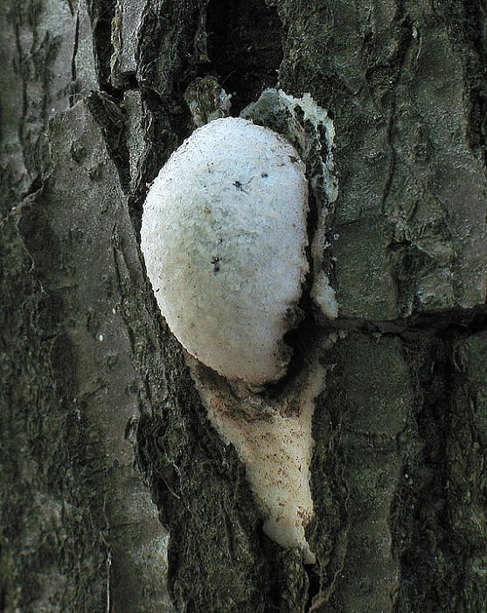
How far is the white slime mold at [230, 246] from me, looking through this camera? Answer in a sentence.
Answer: That's 23.4 centimetres.
How much distance lies between pixel [231, 50] and the white slime mold at [230, 246], point to point? Tell me briefly.
Answer: Roughly 6.5 centimetres in a straight line.
What distance is pixel [198, 346] from the camera at? Tell me briefly.
Answer: 24.7 centimetres, roughly.
Is pixel [294, 23] less than 60 centimetres from the camera? Reply YES or NO.
Answer: YES
Please compute the straight-line distance between pixel [198, 346] and pixel [275, 477]. Tell me briefly.
Answer: Best guess: 4.1 centimetres.
